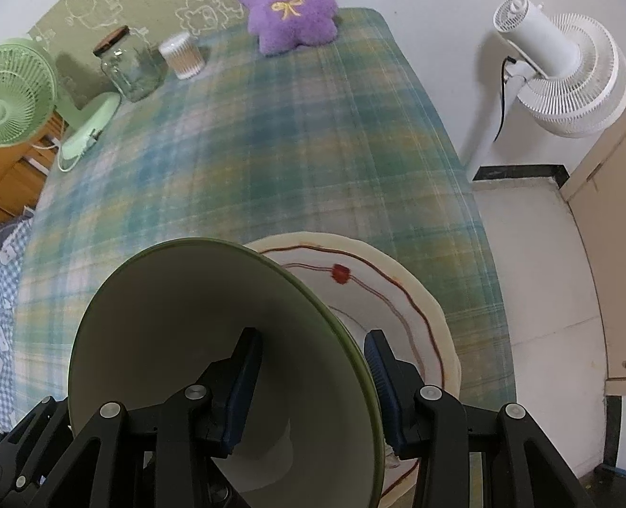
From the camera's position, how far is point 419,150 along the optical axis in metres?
0.26

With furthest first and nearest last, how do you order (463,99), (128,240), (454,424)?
(463,99), (128,240), (454,424)

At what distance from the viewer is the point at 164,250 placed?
0.09 meters

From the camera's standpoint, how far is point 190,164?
1.019 ft

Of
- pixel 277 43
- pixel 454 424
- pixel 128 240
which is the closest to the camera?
pixel 454 424

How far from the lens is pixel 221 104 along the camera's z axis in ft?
1.12

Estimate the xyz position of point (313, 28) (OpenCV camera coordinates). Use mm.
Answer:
(1, -324, 327)

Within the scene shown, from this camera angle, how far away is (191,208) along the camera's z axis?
0.28 meters

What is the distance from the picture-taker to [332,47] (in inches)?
13.73

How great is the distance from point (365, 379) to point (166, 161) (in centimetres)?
35.6

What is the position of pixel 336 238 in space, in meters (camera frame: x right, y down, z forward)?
(0.016, -0.011, 0.195)

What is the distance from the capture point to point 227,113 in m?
0.33

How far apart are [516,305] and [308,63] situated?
0.97 metres

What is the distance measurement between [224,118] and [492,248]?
972mm

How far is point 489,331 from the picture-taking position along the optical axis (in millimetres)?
193

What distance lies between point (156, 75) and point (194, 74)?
0.270ft

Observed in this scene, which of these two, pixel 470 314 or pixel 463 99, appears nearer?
pixel 470 314

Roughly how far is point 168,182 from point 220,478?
12.69 inches

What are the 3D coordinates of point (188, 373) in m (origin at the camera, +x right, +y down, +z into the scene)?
(-0.060, 0.057, 0.123)

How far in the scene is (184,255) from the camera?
0.09 meters

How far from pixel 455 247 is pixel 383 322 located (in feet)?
0.34

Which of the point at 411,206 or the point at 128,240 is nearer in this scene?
the point at 411,206
